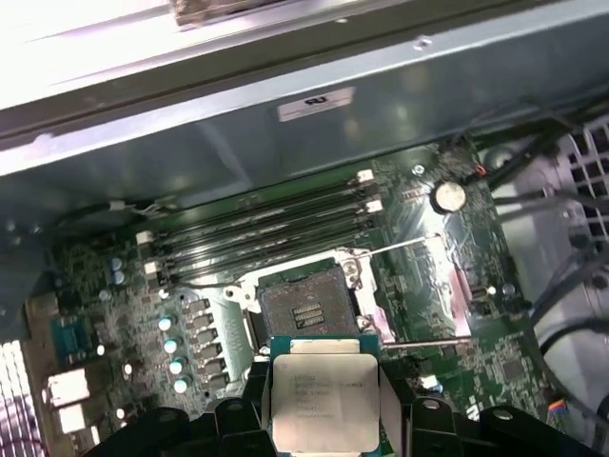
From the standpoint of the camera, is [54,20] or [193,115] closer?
[193,115]

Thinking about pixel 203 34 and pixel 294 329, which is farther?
pixel 203 34

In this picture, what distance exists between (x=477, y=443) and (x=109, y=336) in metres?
0.232

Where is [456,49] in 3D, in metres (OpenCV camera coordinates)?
(0.046, -0.055, 0.112)

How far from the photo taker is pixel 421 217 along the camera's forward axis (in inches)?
10.13

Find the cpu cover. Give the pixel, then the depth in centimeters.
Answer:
[457, 290], 20.4 centimeters

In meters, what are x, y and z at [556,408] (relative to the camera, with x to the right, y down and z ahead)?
(0.157, 0.109, 0.230)

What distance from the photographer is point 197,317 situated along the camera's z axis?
0.809 feet

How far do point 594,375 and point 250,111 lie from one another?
295 mm

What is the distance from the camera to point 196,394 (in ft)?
0.816

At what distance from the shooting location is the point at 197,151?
163 millimetres

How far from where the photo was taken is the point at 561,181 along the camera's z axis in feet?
0.898

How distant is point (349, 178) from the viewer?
0.255 m

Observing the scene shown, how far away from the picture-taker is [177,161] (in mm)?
171

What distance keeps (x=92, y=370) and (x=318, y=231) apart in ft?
0.545

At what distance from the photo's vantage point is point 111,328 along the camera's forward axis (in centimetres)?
25.2

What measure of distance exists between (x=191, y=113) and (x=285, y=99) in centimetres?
2.8

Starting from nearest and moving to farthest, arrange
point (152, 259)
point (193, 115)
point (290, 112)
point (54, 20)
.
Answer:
point (193, 115), point (290, 112), point (152, 259), point (54, 20)
